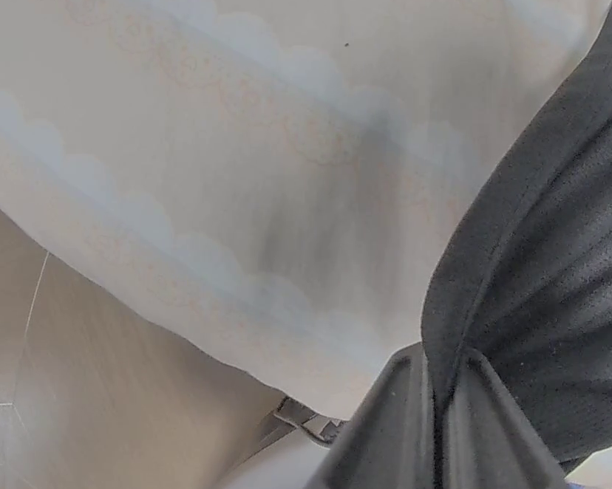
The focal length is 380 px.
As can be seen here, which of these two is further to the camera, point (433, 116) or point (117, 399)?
point (117, 399)

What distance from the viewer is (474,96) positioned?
121mm

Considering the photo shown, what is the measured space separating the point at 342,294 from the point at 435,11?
11.0 centimetres

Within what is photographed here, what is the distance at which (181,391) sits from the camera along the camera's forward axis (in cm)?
64.8

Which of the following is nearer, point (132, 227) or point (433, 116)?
point (433, 116)

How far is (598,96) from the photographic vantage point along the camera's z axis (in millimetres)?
101

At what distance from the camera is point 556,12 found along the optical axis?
110 millimetres

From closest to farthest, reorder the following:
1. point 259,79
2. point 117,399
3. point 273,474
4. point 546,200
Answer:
1. point 546,200
2. point 259,79
3. point 273,474
4. point 117,399

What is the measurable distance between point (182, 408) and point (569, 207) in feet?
2.242

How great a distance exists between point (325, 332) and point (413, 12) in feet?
0.405

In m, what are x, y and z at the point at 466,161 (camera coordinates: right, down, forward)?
(0.056, -0.029, 0.125)

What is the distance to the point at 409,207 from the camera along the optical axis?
0.131 meters

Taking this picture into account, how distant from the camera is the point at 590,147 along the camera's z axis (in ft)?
0.345

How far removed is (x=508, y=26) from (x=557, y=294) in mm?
103

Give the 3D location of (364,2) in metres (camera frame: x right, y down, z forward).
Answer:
(0.017, -0.088, 0.123)

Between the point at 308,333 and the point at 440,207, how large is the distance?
2.63 inches

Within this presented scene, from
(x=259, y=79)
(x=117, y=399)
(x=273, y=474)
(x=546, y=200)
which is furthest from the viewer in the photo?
(x=117, y=399)

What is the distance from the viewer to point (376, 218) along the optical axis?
0.439 feet

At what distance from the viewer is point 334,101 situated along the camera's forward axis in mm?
130

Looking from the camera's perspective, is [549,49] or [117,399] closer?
[549,49]

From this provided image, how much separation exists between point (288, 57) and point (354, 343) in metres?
0.107

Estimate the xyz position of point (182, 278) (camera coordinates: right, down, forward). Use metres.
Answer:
(-0.047, 0.013, 0.153)

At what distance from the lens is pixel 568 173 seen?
0.353 feet
